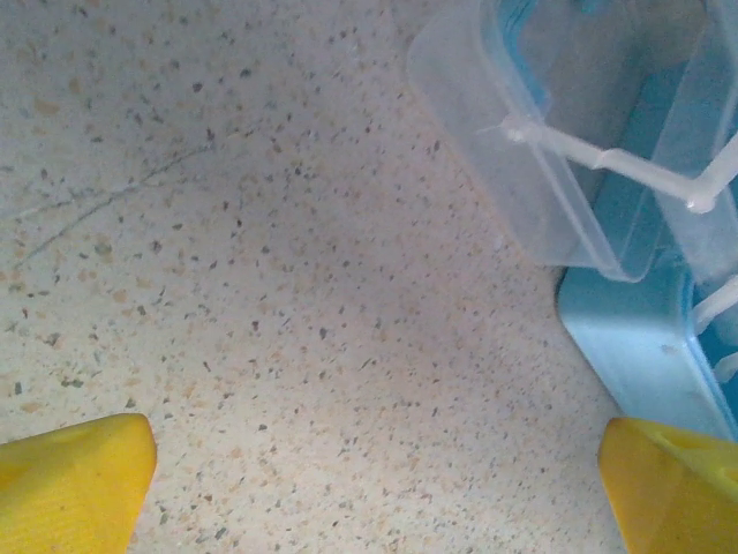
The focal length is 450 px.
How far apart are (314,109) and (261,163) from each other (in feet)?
0.106

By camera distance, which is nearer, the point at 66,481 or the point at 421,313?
the point at 66,481

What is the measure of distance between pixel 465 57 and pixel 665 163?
0.304ft

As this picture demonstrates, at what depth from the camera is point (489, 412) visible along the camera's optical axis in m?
0.232

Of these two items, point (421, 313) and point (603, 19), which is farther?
point (603, 19)

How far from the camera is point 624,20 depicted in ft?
1.123

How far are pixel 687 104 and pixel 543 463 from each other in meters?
0.202

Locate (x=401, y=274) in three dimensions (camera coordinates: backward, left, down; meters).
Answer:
(-0.197, -0.014, -0.001)

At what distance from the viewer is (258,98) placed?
157mm

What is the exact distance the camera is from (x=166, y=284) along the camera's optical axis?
13.7cm

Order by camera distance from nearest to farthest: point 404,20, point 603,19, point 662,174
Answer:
point 662,174 → point 404,20 → point 603,19

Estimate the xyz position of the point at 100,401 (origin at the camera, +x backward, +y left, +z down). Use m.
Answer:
(-0.126, 0.076, 0.035)

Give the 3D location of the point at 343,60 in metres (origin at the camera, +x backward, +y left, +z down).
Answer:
(-0.180, 0.010, -0.087)

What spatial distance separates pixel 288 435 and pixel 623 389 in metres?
0.237

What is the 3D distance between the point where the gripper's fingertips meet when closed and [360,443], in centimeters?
9.4

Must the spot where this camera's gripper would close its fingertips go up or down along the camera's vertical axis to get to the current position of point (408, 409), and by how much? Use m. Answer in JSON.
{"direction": "down", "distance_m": 0.024}

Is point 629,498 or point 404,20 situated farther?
point 404,20

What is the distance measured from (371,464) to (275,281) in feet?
0.286

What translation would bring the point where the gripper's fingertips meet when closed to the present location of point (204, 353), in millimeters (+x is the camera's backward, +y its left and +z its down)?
(-51, 54, -9)

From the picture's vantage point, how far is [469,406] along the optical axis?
223 mm

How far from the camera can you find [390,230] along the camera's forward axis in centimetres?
19.3

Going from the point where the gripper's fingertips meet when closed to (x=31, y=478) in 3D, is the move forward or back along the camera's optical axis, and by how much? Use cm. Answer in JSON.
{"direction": "back", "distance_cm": 2.8}

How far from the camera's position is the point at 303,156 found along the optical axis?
0.551 ft

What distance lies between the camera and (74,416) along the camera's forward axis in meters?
0.122

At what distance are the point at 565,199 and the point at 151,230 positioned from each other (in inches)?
6.20

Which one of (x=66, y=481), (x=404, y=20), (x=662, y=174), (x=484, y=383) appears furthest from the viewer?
(x=484, y=383)

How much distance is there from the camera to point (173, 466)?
0.451 feet
